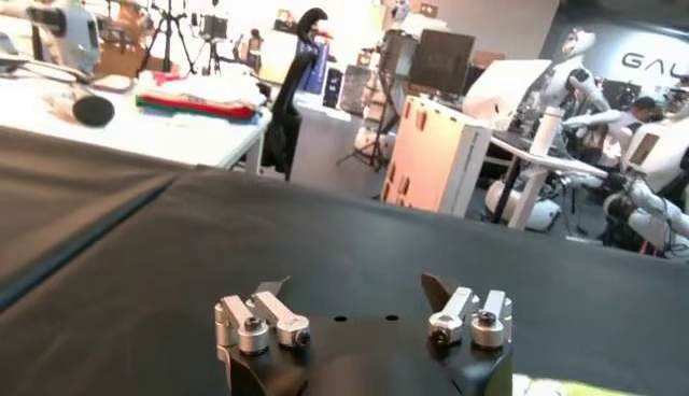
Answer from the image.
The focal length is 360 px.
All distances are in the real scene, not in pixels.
Euclidean distance pixel (549, 214) to pixel (235, 81): 265.1 centimetres.
pixel (549, 214) or pixel (517, 301) in front: Pixel (517, 301).
pixel (476, 88) or pixel (235, 81) in front: Pixel (235, 81).
pixel (517, 281) camera range: 46.6 centimetres.
distant one of pixel (640, 151), pixel (645, 305): Pixel (640, 151).
pixel (645, 305) → pixel (476, 88) length: 274.5 centimetres.
